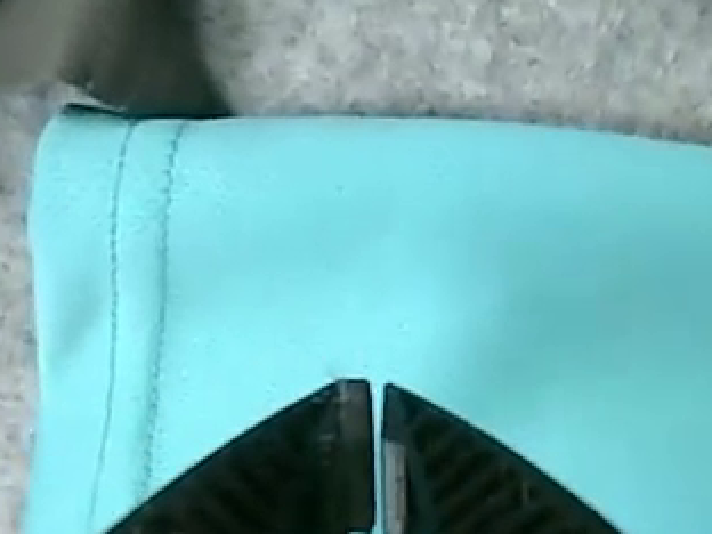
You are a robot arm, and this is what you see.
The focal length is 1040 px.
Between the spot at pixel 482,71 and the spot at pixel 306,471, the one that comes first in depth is the spot at pixel 306,471.
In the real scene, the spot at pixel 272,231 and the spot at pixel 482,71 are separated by 4.0 cm, point to point.
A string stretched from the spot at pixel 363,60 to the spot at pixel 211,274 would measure 4.0 cm.
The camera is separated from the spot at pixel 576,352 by 15.4 cm.
